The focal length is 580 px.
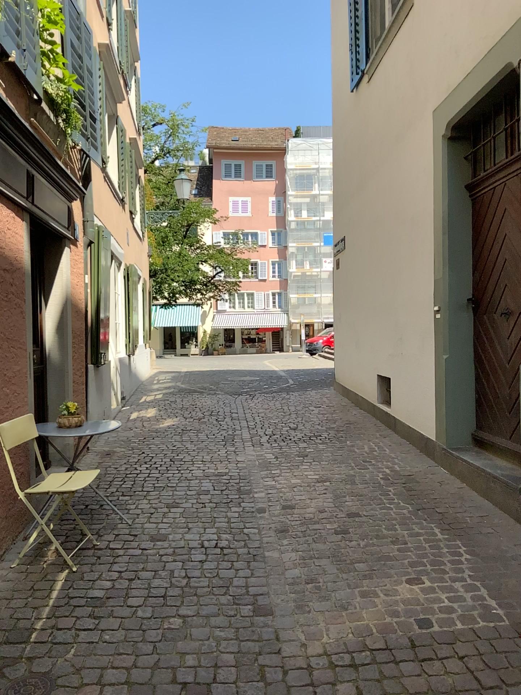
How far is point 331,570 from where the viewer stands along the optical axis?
317 centimetres

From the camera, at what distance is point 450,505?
161 inches

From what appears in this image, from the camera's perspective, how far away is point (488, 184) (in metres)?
4.72

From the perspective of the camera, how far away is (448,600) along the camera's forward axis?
2.81 m

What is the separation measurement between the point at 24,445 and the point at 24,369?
0.57 meters

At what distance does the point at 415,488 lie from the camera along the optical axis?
446 centimetres

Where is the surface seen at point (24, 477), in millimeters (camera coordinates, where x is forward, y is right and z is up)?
(3506, -1436, -801)

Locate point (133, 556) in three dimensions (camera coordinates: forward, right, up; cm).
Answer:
(334, -74, -122)

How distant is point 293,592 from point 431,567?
794mm

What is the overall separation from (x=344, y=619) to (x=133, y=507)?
6.39 feet

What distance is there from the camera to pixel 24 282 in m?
3.83

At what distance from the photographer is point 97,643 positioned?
2.50m

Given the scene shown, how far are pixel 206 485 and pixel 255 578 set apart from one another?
164 centimetres

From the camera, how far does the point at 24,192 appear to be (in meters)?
3.81

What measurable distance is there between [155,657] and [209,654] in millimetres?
225

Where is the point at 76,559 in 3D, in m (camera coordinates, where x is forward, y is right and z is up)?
(3.28, -1.05, -1.21)

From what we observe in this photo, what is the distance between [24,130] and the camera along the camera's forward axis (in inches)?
147

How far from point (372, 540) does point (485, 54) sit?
343cm
